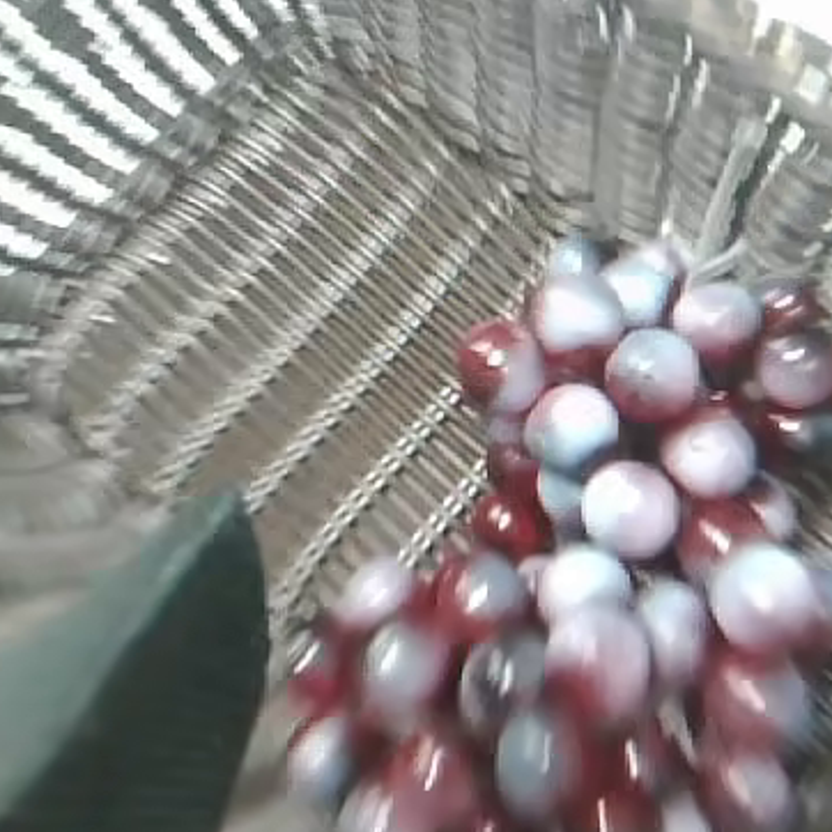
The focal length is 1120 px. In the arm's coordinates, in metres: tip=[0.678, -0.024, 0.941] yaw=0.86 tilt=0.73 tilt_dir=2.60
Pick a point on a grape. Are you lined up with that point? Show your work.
Grape: at (605, 571)
Going straight down, the gripper lands at: (641, 621)
Gap right in the picture ≈ -0.007 m
Gap up in the picture ≈ 0.010 m
Picture right, in the arm's axes = (cos(yaw), sin(yaw)) = (cos(0.86), sin(0.86)) = (0.652, 0.758)
Picture up, in the arm's axes = (-sin(yaw), cos(yaw)) = (-0.758, 0.652)
Move = gap right * picture right + gap up * picture up = -0.007 * (0.652, 0.758) + 0.010 * (-0.758, 0.652) = (-0.012, 0.001) m
New position = tip + move = (0.678, -0.024) + (-0.012, 0.001) = (0.666, -0.023) m
Distance to move = sqrt((-0.012)^2 + 0.001^2) = 0.012 m
Lined up (within 0.02 m)? 0.012 < 0.02, so yes
